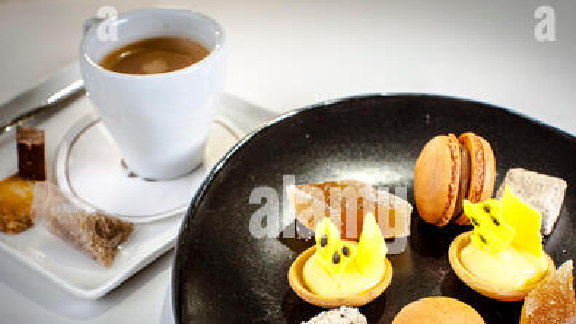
Please tell me the depth of the brown candy square located at column 31, row 152 as seen from the camera. I need it in millimeters. Return JSON.

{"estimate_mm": 458}

Does the confectionery piece located at column 350, row 207 fall at a range of less than 1000 mm from the camera? Return JSON.

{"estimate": true}

Does the white espresso cup located at column 156, row 98 fall at a range of less than 200 mm from the camera? Return JSON.

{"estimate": false}

How far away from the viewer does the yellow lemon tart located at column 341, row 267 sit? I need it in millimeters. Return JSON.

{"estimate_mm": 399}

Could you estimate how far point column 481, row 186 is from the camera? I need it in millimeters. Return JSON.

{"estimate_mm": 423}

Measured from the camera, is point column 110, row 38 farther than point column 500, row 62? Return JSON.

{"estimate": false}

Quick one: depth of point column 495, row 28? I need it in millimeters. Return JSON.

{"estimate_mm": 610}

